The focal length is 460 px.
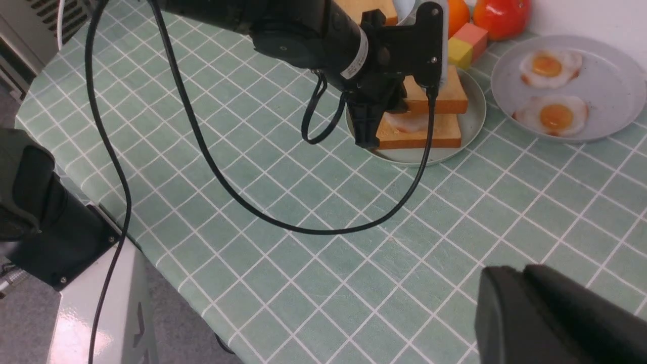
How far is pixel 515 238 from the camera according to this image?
0.529 metres

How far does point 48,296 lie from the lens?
1.509m

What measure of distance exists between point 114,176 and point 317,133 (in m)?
0.307

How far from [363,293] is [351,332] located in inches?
1.80

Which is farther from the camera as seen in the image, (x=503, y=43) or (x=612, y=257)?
(x=503, y=43)

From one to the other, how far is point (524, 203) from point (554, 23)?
0.991 ft

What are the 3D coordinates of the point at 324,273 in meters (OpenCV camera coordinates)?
(-0.010, 0.099, 0.543)

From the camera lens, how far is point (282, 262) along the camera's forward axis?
1.837 feet

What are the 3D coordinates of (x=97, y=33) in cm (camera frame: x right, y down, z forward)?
(-45.3, -30.3, 88.8)

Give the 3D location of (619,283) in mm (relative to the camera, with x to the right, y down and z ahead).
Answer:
(301, 98, 483)

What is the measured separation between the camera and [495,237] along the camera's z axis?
1.750 feet

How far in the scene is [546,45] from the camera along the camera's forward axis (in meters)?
0.667

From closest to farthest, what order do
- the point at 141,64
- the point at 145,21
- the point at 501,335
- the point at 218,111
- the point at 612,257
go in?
1. the point at 501,335
2. the point at 612,257
3. the point at 218,111
4. the point at 141,64
5. the point at 145,21

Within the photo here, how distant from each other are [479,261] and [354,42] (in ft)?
0.928

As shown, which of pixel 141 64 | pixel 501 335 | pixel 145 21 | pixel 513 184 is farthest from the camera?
pixel 145 21

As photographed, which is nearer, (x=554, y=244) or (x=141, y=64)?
(x=554, y=244)

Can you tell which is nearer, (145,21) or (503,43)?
(503,43)

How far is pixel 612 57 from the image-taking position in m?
0.635

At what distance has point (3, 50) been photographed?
3.500 feet

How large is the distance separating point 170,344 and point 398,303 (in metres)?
1.037

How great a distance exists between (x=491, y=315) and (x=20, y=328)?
1.761m

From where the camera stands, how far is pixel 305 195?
1.993ft

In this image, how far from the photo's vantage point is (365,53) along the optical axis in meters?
0.421
